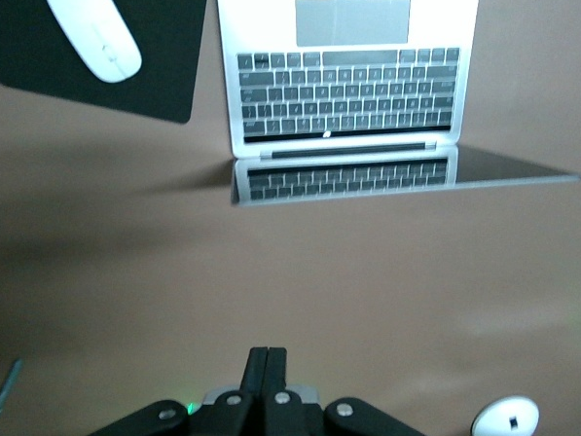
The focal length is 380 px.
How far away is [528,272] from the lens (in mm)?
616

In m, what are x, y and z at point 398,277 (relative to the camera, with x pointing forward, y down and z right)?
(0.581, 0.093, 0.167)

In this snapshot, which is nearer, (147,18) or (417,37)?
(147,18)

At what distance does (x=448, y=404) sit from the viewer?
70.8cm

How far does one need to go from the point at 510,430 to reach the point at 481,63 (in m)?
0.710

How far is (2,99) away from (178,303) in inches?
12.70

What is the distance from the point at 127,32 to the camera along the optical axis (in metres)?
0.395

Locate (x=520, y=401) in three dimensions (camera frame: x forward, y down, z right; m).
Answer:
(0.727, 0.362, 0.454)

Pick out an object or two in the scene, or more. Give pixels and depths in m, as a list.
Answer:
- laptop (348, 88): 0.459 m

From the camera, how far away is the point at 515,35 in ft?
1.545

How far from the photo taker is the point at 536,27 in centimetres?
47.2

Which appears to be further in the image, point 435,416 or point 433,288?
point 435,416

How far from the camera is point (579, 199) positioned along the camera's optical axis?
0.576 metres

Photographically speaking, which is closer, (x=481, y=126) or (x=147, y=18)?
(x=147, y=18)

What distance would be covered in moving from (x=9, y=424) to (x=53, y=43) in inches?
22.32

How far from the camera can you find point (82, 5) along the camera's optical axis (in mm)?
377

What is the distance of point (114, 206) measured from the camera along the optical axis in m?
0.477

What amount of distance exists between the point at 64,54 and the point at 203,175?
19.5cm
